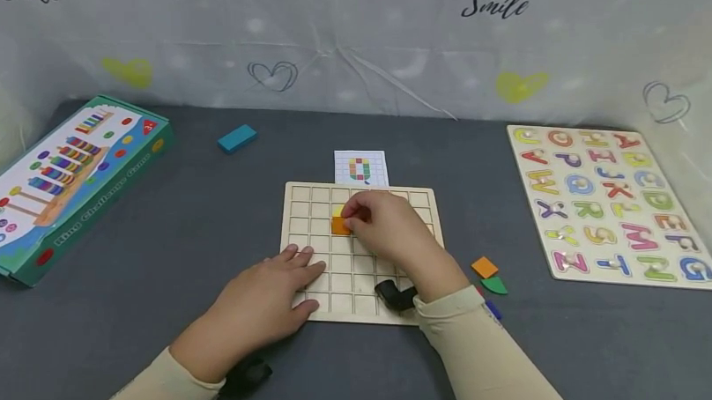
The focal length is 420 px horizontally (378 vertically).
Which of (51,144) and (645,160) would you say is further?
(645,160)

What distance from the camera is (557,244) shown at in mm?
618

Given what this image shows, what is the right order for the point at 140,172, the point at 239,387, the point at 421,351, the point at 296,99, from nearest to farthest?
1. the point at 239,387
2. the point at 421,351
3. the point at 140,172
4. the point at 296,99

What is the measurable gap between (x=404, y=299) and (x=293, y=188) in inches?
9.17

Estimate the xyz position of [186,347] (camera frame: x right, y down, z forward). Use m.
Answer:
(-0.162, 0.157, 0.392)

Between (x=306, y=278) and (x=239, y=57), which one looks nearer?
(x=306, y=278)

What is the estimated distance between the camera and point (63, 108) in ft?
2.201

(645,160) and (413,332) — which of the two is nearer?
(413,332)

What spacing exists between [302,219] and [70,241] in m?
0.319

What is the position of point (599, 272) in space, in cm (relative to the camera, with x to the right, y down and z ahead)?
(31.2, 10.3, 60.1)

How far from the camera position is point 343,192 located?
633 millimetres

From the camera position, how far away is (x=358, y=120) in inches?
29.02

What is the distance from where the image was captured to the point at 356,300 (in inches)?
21.37

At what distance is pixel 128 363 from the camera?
47.1cm

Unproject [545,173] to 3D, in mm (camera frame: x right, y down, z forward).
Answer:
(287, -46, 686)

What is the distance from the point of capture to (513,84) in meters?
0.687

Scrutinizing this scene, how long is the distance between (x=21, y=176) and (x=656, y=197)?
90.8 cm

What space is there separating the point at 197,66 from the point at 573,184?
2.007ft

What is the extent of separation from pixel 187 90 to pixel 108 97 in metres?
0.126

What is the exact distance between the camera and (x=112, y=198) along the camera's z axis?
1.869ft

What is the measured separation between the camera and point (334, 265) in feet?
1.844

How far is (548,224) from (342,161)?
30.9cm

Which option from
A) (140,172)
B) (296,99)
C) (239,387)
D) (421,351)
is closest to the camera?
(239,387)
